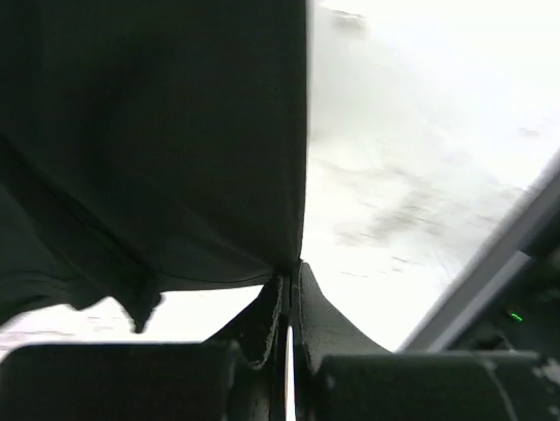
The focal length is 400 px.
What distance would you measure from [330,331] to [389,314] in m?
0.228

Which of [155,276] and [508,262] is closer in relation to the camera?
[155,276]

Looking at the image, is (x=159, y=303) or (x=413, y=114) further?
(x=159, y=303)

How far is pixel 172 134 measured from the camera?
0.540 ft

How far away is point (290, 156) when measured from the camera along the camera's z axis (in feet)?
0.577

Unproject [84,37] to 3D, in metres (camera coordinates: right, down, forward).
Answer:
(-0.066, -0.058, 0.139)

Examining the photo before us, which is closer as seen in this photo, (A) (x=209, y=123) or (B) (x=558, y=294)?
(A) (x=209, y=123)

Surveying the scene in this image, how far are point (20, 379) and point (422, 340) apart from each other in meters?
0.338

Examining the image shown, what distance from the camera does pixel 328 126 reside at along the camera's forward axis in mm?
168

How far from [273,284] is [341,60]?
87 millimetres

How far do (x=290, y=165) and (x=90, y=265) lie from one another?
10.0 cm

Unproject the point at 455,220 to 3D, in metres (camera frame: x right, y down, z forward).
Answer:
(0.102, 0.006, 0.230)

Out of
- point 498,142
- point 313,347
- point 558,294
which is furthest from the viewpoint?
point 558,294

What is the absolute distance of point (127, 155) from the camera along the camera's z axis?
0.552ft

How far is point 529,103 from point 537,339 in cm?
16.7

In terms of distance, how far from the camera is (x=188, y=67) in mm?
150

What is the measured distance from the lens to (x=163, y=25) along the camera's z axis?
14.0cm

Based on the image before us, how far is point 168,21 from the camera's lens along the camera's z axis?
140 mm

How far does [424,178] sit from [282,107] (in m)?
0.086

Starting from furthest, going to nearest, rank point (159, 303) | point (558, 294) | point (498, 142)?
point (558, 294) → point (159, 303) → point (498, 142)

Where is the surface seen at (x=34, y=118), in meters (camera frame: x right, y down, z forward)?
(-0.093, -0.034, 0.155)

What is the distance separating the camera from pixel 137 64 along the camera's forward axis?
0.148 metres

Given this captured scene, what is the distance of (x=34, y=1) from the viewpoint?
12.9 centimetres
